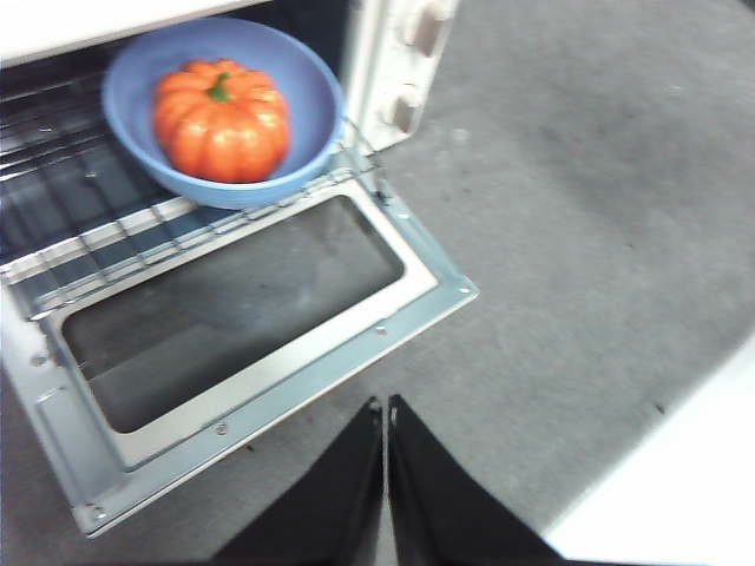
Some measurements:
The off-center distance of the orange pumpkin from the gripper centerline is 9.6 cm to the left.
From the hand camera's perspective, the orange pumpkin is offset from the gripper centerline by 5.5 cm up.
Distance from the claw tips to the blue bowl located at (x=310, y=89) is estimated at 29.4 cm.
The rack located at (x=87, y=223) lies ahead of the gripper tips, along the gripper axis, by 26.8 cm.
